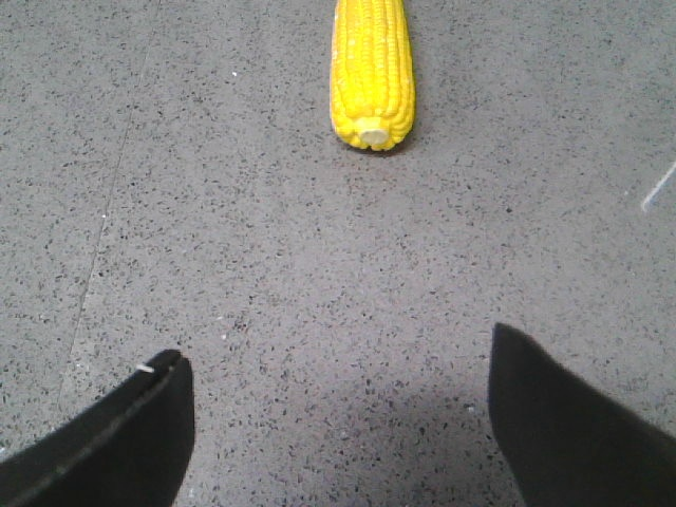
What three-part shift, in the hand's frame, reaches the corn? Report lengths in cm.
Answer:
1.7 cm to the right, 6.0 cm up, 22.4 cm forward
